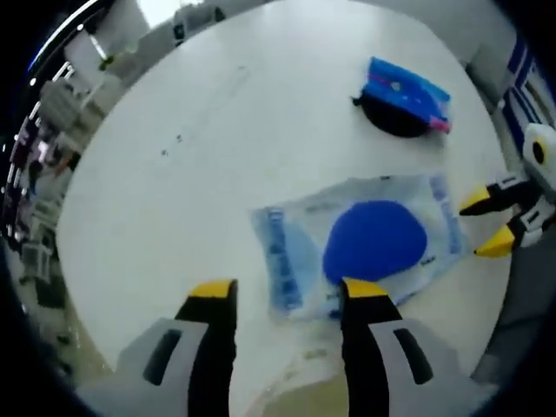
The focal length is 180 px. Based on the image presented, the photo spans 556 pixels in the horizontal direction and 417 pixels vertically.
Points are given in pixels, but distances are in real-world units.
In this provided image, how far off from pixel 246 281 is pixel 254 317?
2.23 inches

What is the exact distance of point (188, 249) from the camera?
28.1 centimetres

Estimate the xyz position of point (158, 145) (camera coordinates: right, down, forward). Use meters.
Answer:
(-0.305, -0.143, 0.353)

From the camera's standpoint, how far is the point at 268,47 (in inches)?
15.45

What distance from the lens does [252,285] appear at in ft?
0.835

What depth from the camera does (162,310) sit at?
0.691 ft

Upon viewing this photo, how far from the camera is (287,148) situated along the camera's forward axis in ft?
0.971

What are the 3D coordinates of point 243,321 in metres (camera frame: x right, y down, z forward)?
(-0.059, 0.168, 0.224)

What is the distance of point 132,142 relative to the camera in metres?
0.380

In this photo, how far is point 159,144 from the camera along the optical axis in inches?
13.93

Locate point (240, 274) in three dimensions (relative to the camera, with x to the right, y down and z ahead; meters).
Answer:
(-0.067, 0.105, 0.261)

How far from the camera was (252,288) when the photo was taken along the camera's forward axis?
0.253 metres

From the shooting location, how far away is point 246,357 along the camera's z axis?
0.564 ft
